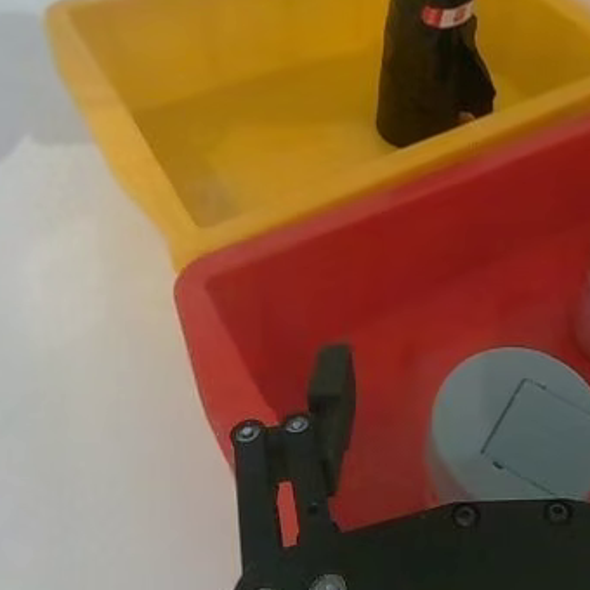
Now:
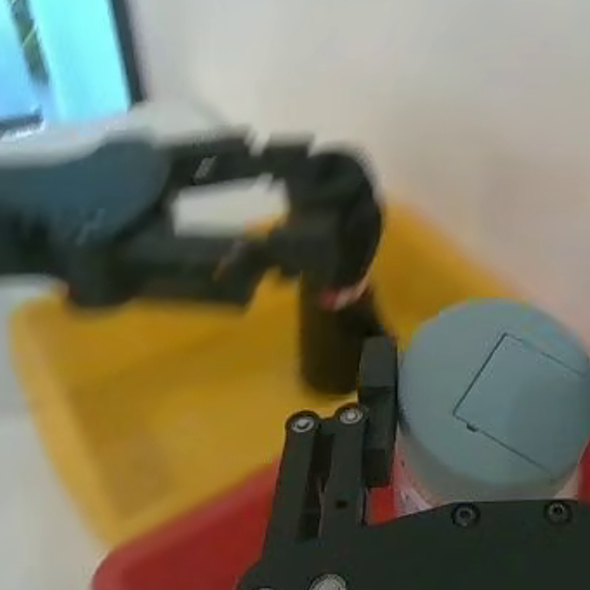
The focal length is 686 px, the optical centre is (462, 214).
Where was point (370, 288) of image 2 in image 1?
[474, 19]
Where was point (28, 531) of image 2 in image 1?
[83, 253]
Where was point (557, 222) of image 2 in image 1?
out of view
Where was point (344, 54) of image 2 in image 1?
out of view
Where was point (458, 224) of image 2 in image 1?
out of view
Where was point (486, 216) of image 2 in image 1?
out of view
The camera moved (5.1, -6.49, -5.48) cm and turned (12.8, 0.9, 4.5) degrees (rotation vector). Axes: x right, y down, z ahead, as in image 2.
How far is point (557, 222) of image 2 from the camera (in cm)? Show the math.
In image 1: out of view, so can't triangulate
Depth ~ 38.2 cm
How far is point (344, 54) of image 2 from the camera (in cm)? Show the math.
In image 1: out of view, so can't triangulate
Depth ~ 50.4 cm
